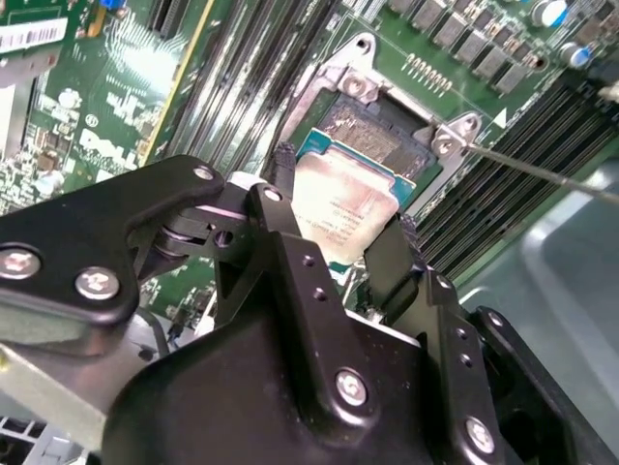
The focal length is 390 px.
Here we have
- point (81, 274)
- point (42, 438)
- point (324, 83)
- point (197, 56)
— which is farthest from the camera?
point (42, 438)

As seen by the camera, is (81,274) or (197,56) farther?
(197,56)

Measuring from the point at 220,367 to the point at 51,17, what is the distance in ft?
0.382

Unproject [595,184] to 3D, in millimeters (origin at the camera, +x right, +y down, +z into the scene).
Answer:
(131, -21, 173)

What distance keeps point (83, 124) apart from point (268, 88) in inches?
3.35

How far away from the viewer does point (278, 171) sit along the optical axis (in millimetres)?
127

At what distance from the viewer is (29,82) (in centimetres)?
15.7

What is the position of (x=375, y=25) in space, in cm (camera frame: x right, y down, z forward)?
(2.5, -7.6, 14.2)

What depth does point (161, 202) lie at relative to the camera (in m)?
0.086

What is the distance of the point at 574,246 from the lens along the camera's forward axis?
16.8 cm

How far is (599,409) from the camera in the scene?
12.9cm

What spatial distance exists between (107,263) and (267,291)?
0.034 meters

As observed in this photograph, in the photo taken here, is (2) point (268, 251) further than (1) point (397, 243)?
No

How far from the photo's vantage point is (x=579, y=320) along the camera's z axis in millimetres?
150

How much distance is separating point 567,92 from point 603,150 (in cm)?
3.6

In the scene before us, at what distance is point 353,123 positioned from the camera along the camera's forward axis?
0.160 metres

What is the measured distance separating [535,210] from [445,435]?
15.2 cm

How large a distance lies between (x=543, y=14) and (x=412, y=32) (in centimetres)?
4.4

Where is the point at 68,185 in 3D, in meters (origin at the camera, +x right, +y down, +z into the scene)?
(-0.117, -0.022, 0.186)

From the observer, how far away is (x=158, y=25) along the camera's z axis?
5.36 inches

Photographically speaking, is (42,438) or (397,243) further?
(42,438)

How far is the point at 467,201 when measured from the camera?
7.13 inches

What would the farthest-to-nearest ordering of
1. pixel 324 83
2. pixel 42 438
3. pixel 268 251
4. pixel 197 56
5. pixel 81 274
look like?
pixel 42 438
pixel 324 83
pixel 197 56
pixel 268 251
pixel 81 274
